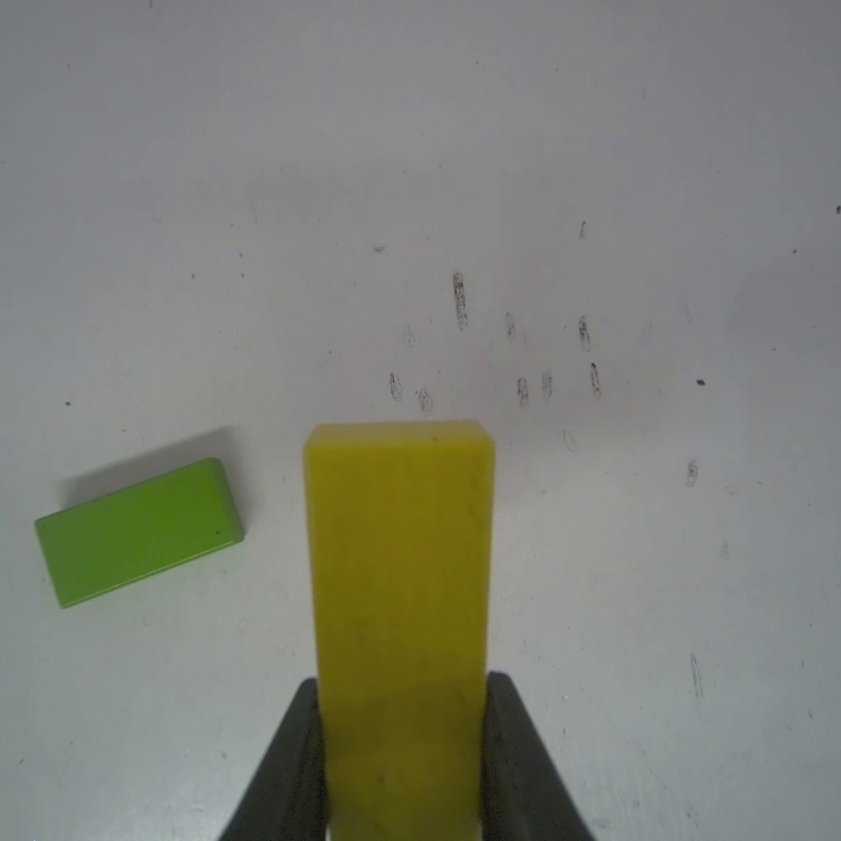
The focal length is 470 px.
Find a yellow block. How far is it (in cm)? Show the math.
Location: (396, 480)
Opposite edges: (316, 631), (486, 631)
Size in pixels = 486 − 316 = 170 px
True size ≈ 2.8 cm
Depth = focal length × true size / size in pixels = 470 × 2.8 / 170 = 7.7 cm
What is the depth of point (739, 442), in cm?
19.7
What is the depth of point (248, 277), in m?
0.182
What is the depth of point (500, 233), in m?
0.194
